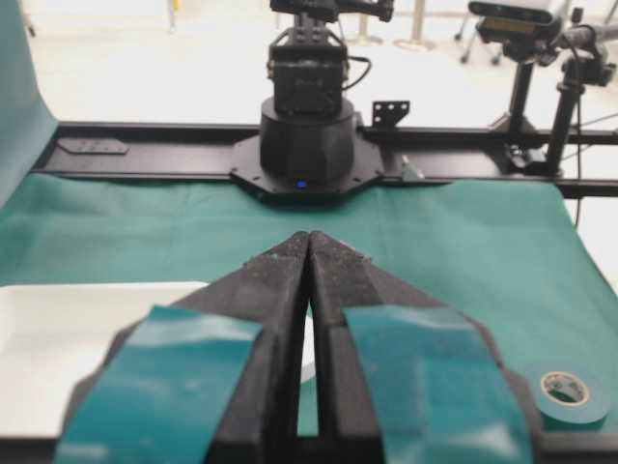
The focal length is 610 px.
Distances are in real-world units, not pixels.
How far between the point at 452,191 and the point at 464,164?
84 millimetres

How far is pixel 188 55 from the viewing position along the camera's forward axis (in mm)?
3785

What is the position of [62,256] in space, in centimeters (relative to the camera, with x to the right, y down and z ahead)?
(-26.0, 3.2, 67.0)

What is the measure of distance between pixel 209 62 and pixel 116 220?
3.12 meters

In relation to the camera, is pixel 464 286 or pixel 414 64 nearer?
pixel 464 286

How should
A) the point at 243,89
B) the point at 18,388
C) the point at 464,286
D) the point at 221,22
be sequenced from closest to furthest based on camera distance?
the point at 18,388, the point at 464,286, the point at 243,89, the point at 221,22

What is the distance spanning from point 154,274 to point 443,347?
0.292 feet

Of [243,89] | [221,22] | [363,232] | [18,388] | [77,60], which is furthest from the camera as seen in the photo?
[221,22]

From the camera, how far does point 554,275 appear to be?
0.65m

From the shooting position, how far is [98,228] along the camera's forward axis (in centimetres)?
71.6

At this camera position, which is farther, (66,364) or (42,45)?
(42,45)

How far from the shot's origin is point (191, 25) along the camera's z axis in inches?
172.60

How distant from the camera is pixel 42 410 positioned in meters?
0.09

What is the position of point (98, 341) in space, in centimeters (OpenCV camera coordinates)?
(-3.7, 2.1, 11.1)

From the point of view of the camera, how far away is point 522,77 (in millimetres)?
838

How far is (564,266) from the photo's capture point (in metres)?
0.67

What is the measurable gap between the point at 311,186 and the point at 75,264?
285 mm

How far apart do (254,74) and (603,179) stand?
288.5 cm

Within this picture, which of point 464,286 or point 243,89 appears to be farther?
point 243,89

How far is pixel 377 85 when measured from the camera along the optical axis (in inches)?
124.85

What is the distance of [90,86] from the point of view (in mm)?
3302

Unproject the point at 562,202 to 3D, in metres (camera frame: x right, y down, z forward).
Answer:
(0.321, -0.030, 0.750)

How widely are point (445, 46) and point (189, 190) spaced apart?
3.38 metres
